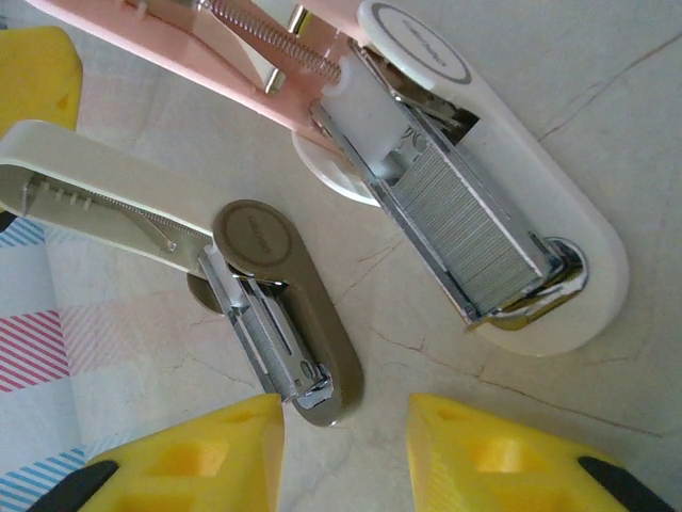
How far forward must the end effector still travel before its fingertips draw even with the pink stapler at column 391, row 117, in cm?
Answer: 0.8
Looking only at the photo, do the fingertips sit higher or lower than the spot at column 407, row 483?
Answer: Higher
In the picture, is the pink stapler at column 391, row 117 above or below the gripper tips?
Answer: Above
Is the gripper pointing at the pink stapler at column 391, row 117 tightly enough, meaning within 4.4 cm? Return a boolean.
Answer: False
